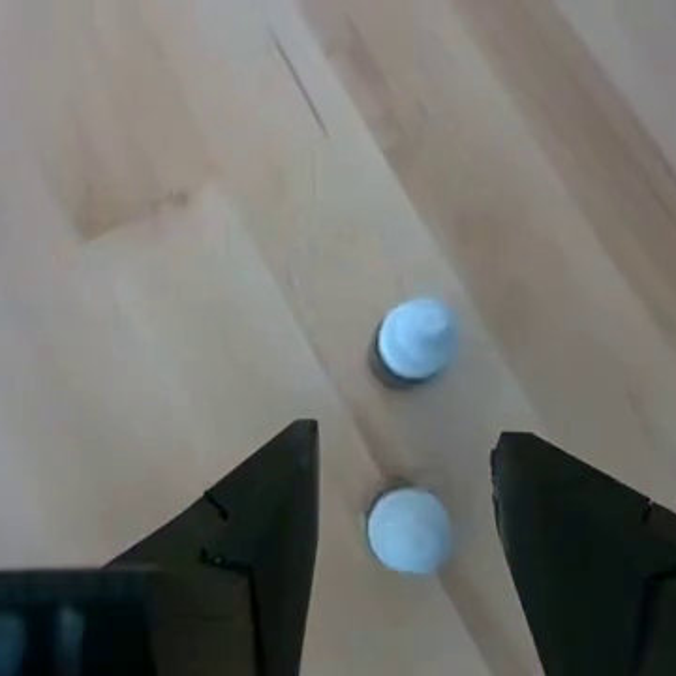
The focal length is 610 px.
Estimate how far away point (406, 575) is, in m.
0.160
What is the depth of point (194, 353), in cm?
16.6
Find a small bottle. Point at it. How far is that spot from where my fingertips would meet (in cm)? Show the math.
Where the fingertips would meet: at (414, 450), depth ≈ 11.0 cm
Small bottle: at (414, 350), depth ≈ 13.3 cm
Ahead = object depth - fingertip depth = 13.3 - 11.0 = 2.3 cm
Right of the fingertips ≈ 0.2 cm
Down from the fingertips ≈ -1.8 cm
Straight-line distance = √(ahead² + right² + down²) = √(2.3² + 0.2² + (-1.8)²) = 2.9 cm
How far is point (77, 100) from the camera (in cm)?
17.7
